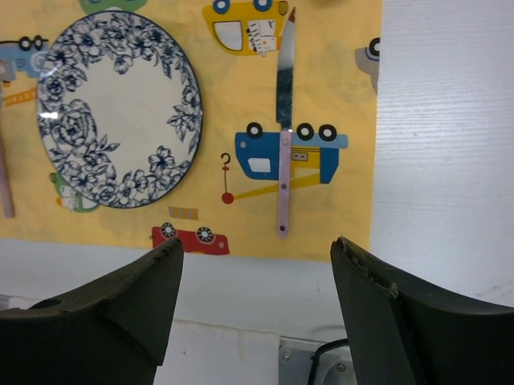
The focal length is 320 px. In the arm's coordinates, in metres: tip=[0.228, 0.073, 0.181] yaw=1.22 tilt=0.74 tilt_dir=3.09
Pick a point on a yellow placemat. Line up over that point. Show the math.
Yellow placemat: pixel (226, 204)
Going straight down, the gripper lands at: (305, 192)
Error right in the image ≈ -0.089 m
Error up in the image ≈ -0.016 m
Image right, in the arm's axes = (cos(yaw), sin(yaw)) = (cos(1.22), sin(1.22)) = (0.344, 0.939)
Image up, in the arm's axes = (-sin(yaw), cos(yaw)) = (-0.939, 0.344)
Move = error right × image right + error up × image up = -0.089 × (0.344, 0.939) + (-0.016) × (-0.939, 0.344) = (-0.016, -0.089) m
New position = tip + move = (0.228, 0.073) + (-0.016, -0.089) = (0.212, -0.016) m
Distance to move = √((-0.016)² + (-0.089)²) = 0.090 m
Lined up before the move (within 0.02 m)? 0.090 ≥ 0.02, so no
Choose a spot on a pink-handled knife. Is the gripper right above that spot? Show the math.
Pink-handled knife: pixel (286, 55)
Going straight down, the gripper lands at: (305, 192)
Error right in the image ≈ -0.021 m
Error up in the image ≈ 0.138 m
Image right, in the arm's axes = (cos(yaw), sin(yaw)) = (cos(1.22), sin(1.22)) = (0.344, 0.939)
Image up, in the arm's axes = (-sin(yaw), cos(yaw)) = (-0.939, 0.344)
Move = error right × image right + error up × image up = -0.021 × (0.344, 0.939) + 0.138 × (-0.939, 0.344) = (-0.137, 0.028) m
New position = tip + move = (0.228, 0.073) + (-0.137, 0.028) = (0.091, 0.101) m
Distance to move = √((-0.137)² + 0.028²) = 0.140 m
Lined up (within 0.02 m)? 0.140 ≥ 0.02, so no
